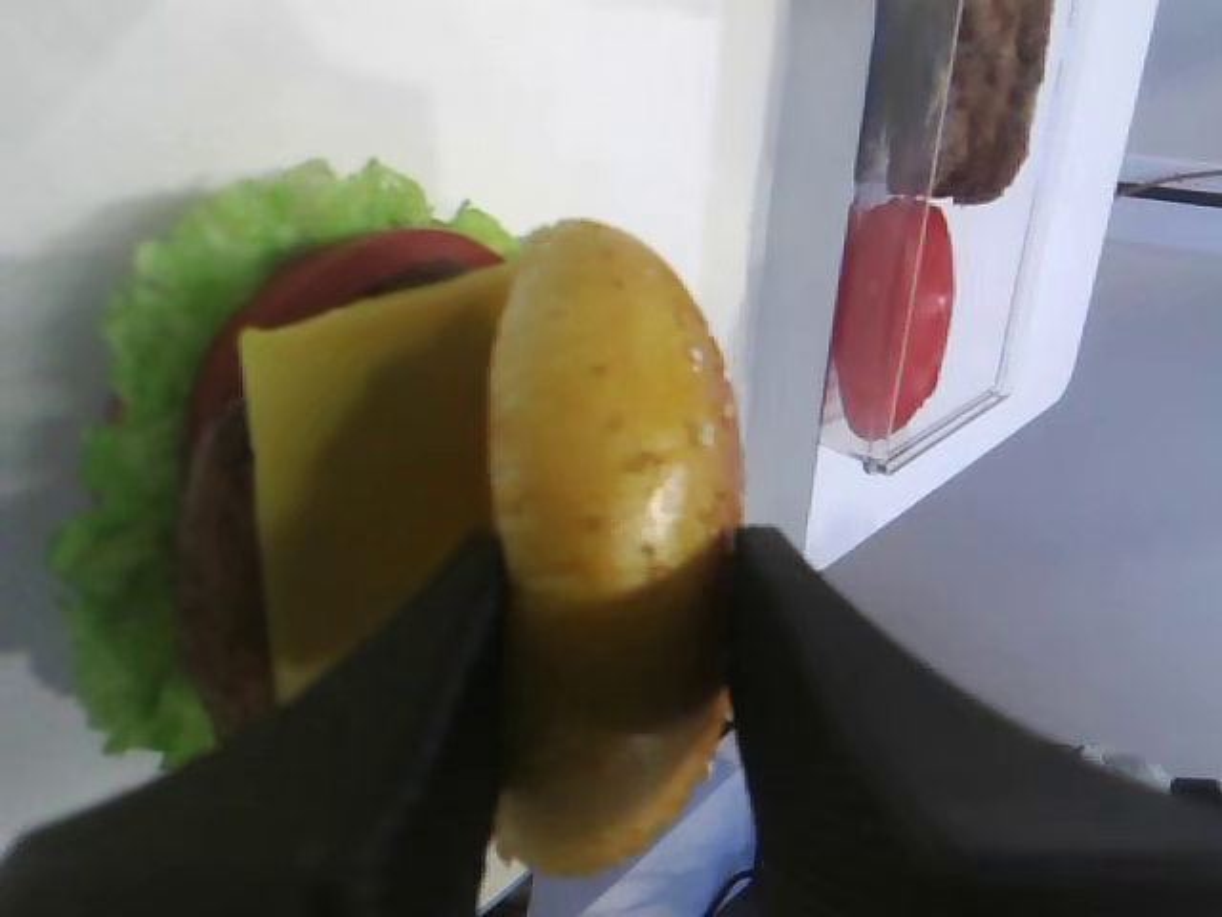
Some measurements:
| the red slice @ column 898, row 276 physical width | 0.039 m |
| the red slice @ column 898, row 276 real-world length | 0.079 m |
